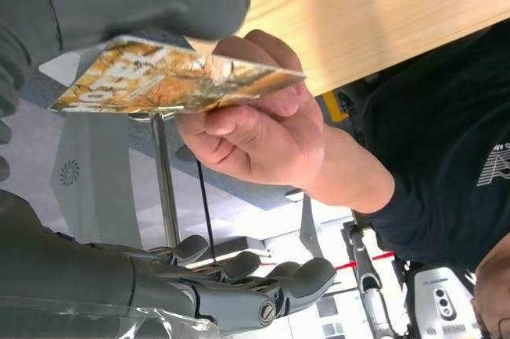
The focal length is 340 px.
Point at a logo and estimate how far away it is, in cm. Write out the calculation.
Location: (69, 172)
Edge pixels: (63, 184), (75, 161)
Apparent size = sqrt((75 - 63)^2 + (184 - 161)^2) = 26 px
Real size: about 9.4 cm
Distance from the camera = focal length * real size / apparent size = 340 * 9.4 / 26 = 122.9 cm
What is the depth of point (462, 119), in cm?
63.6
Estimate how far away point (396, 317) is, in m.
1.711
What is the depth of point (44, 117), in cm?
175.1
